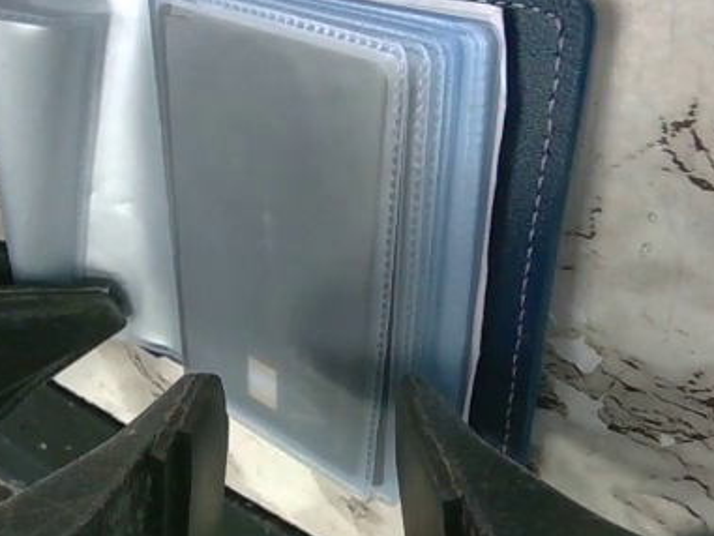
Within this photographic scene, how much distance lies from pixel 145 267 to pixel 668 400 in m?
0.116

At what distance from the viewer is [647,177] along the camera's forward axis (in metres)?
0.121

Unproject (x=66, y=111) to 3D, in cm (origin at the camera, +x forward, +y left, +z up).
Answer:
(16.8, 6.0, 3.2)

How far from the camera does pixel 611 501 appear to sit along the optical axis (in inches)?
5.83

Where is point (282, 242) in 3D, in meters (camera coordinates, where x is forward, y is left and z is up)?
(0.158, 0.015, 0.005)

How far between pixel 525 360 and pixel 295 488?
89 millimetres

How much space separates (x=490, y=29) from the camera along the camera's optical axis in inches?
4.80

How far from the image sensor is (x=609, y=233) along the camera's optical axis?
0.420 feet

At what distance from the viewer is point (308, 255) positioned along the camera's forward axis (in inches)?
6.10

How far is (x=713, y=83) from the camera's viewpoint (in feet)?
0.363

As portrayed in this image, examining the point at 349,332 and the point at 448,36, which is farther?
the point at 349,332

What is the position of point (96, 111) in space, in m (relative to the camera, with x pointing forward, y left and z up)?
(0.170, 0.055, 0.033)

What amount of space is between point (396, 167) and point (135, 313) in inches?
3.58

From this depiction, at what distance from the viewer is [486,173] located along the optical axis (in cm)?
12.9

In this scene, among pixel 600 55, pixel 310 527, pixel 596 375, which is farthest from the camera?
pixel 310 527

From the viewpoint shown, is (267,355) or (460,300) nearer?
(460,300)

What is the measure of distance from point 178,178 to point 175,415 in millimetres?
66

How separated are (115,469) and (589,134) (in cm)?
8.3

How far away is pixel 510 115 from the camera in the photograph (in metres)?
0.126

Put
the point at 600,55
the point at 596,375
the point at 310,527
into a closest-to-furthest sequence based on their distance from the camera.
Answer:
the point at 600,55 → the point at 596,375 → the point at 310,527

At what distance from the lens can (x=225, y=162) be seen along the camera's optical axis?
158 mm

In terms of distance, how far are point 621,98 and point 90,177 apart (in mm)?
115

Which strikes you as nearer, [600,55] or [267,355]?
[600,55]
